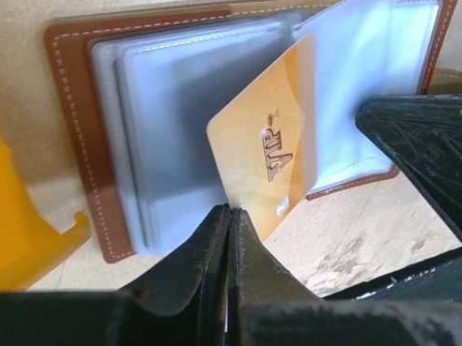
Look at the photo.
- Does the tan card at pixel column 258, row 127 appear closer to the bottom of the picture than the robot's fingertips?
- no
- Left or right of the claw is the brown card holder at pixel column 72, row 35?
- left
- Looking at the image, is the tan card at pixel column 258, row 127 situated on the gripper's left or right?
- right
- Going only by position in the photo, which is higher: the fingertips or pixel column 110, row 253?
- the fingertips
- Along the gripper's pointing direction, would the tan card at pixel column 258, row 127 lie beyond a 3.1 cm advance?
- no
